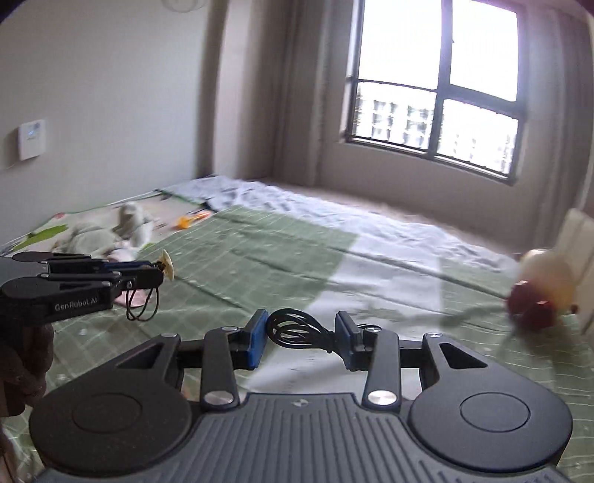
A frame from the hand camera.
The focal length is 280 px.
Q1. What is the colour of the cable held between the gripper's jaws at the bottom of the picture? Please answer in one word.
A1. Black

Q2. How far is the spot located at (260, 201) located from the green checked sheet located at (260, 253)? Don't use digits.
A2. fifty-one centimetres

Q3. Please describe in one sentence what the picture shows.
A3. A gripper in the foreground holds a coiled cable above a bed with a checked sheet, while another gripper is visible at the left and a window lies in the background.

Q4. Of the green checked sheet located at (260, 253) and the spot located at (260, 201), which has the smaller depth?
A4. the green checked sheet

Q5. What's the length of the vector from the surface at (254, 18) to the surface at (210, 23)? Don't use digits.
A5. thirty-nine centimetres

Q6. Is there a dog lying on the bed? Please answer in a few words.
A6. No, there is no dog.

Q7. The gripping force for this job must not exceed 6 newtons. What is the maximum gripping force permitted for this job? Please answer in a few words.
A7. 6 newtons

